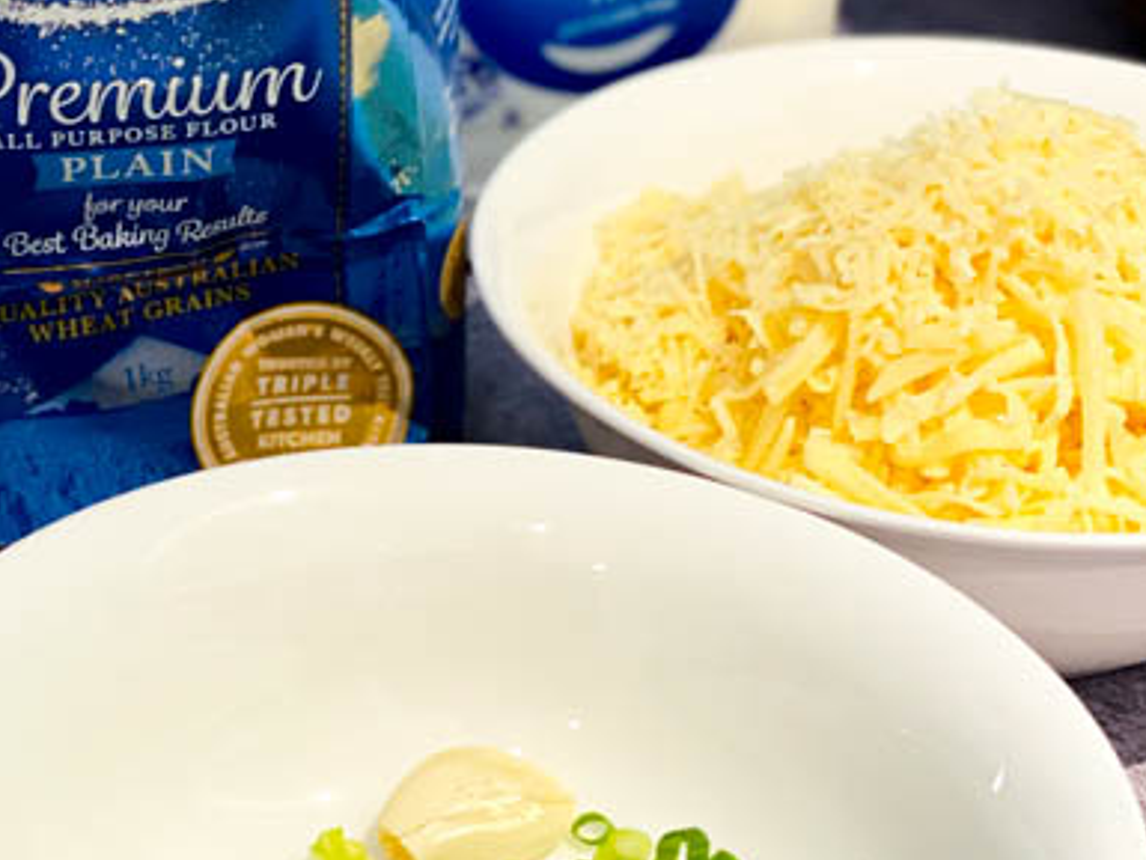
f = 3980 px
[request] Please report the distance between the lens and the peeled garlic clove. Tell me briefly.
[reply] 0.539 m from the camera.
